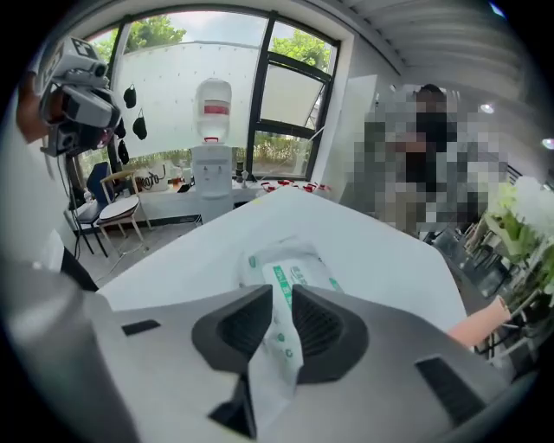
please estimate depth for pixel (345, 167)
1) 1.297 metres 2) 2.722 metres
1
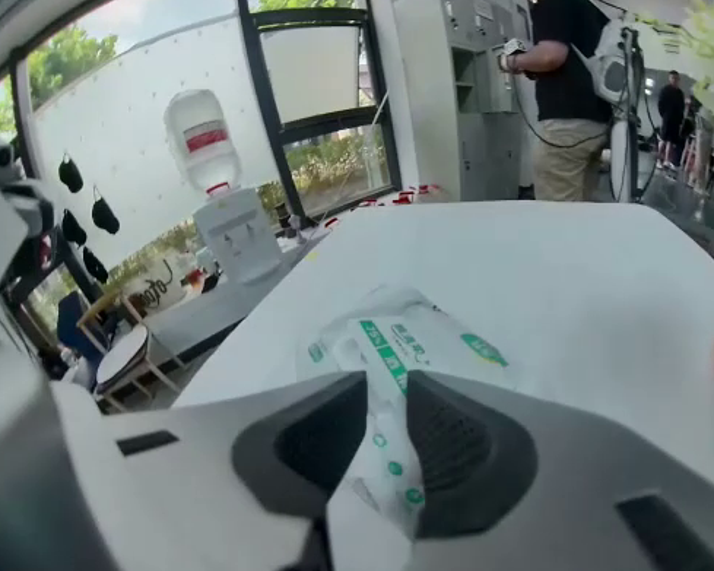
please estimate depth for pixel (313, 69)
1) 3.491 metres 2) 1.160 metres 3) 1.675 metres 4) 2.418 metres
2
